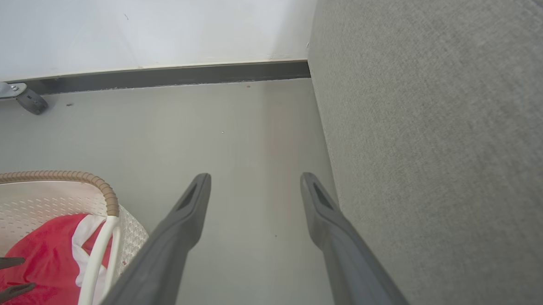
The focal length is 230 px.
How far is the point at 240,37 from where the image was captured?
0.495 metres

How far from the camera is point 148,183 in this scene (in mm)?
423

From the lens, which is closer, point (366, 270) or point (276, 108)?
point (366, 270)

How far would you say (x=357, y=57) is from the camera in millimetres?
227

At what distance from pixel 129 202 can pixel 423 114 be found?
0.458 meters

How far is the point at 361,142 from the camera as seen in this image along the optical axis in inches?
8.38

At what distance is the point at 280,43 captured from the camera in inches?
20.08

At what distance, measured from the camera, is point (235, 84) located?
0.576m

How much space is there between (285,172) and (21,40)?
65.1 centimetres

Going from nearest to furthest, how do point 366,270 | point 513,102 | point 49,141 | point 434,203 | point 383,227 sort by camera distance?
point 366,270, point 513,102, point 434,203, point 383,227, point 49,141

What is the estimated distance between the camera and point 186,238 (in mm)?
77

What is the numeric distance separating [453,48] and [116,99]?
0.652 meters

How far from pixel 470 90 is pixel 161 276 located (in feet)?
0.511

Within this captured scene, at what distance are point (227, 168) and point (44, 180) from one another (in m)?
0.269

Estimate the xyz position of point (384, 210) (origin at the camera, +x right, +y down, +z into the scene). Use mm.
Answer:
(86, 44, 168)

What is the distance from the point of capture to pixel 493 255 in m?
0.091

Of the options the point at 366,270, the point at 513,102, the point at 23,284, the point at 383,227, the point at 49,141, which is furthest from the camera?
the point at 49,141

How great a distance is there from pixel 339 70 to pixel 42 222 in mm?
500

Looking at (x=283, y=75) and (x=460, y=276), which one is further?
(x=283, y=75)

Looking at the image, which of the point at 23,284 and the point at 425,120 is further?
the point at 23,284

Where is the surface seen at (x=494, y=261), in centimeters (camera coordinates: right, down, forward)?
(9.6, 4.6, 9.0)

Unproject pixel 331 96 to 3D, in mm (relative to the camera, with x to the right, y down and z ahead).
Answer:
(78, -73, 304)

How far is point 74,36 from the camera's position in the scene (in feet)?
1.551
